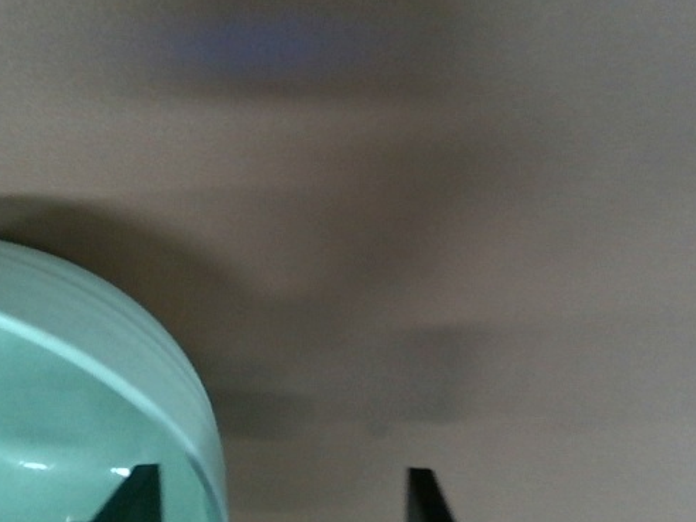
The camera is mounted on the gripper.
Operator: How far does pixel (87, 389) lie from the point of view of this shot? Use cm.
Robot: Approx. 16 centimetres
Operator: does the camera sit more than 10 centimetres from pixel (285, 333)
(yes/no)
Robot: Yes
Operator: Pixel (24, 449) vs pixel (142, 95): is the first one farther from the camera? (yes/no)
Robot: Yes
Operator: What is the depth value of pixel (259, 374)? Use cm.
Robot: Approx. 18 centimetres
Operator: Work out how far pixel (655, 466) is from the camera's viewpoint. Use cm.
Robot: Approx. 20 centimetres
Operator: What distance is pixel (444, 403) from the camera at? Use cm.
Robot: Approx. 18 centimetres
